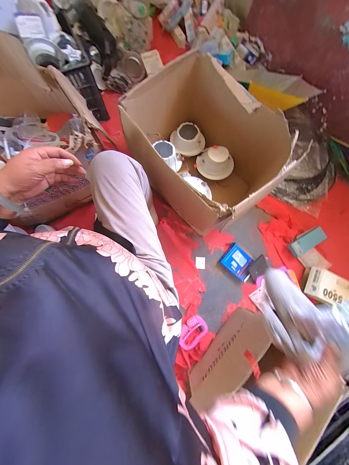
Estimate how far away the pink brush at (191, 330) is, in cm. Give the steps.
Edges: (203, 319), (179, 346)
Actual size parallel to the image plane ≈ 15.1 cm
Size in the image = √((203 − 179)² + (346 − 319)²) = 36 px
Focal length ≈ 170 px
Depth = focal length × actual size ÷ size in the image = 170 × 15.1 ÷ 36 = 71.3 cm
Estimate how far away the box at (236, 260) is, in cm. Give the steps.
Edges: (223, 254), (249, 277)
Actual size parallel to the image plane ≈ 16.3 cm
Size in the image = √((249 − 223)² + (277 − 254)²) = 35 px
Depth = focal length × actual size ÷ size in the image = 170 × 16.3 ÷ 35 = 79.2 cm
